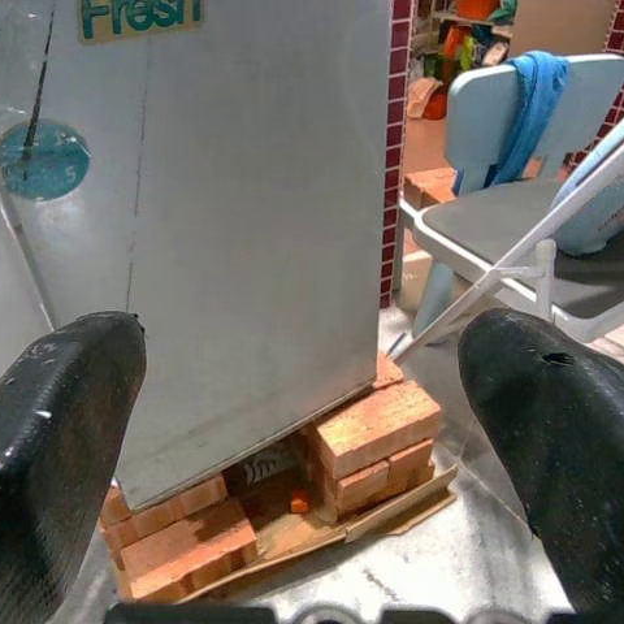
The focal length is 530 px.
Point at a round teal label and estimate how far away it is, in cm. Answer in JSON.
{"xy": [42, 169], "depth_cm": 46.9}
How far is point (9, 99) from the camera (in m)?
0.433
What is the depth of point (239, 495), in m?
0.997
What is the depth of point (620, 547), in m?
0.062
